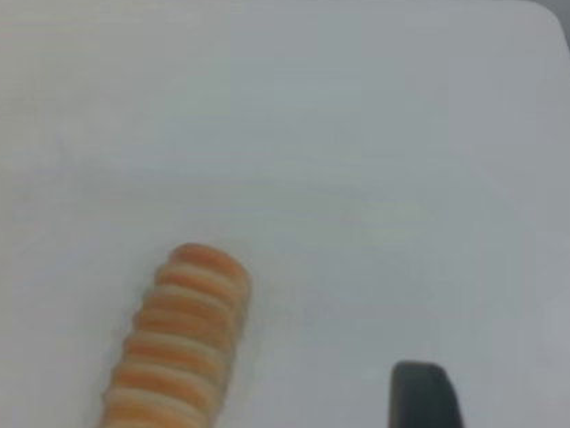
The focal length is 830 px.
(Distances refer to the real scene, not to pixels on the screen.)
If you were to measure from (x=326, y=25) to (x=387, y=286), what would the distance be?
242mm

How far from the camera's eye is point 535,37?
686 mm

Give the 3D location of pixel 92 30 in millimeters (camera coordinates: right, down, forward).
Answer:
(-151, -144, 649)

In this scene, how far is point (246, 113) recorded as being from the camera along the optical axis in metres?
0.62

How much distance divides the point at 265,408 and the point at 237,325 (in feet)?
0.17

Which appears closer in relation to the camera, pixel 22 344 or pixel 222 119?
pixel 22 344

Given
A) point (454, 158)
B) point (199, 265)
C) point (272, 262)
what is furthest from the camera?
point (454, 158)

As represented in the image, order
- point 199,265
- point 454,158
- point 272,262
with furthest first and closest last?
1. point 454,158
2. point 272,262
3. point 199,265

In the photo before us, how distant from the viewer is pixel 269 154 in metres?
0.60

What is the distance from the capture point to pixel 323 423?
0.49m

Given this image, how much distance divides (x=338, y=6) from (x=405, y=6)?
5.6 centimetres

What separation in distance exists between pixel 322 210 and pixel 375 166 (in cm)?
5.6

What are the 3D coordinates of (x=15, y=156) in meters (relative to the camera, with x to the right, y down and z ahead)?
(-0.188, -0.040, 0.577)

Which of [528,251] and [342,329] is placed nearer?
[342,329]

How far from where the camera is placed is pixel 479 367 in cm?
51.7

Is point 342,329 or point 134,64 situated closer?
point 342,329

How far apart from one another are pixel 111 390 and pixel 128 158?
188 millimetres

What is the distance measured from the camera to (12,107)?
601mm

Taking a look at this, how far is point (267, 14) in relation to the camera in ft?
2.22

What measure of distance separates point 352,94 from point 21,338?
30.1 cm

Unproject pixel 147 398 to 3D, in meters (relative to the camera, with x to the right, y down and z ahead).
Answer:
(-0.074, 0.099, 0.444)

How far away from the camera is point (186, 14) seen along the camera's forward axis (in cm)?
66.8

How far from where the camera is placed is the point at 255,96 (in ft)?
2.05
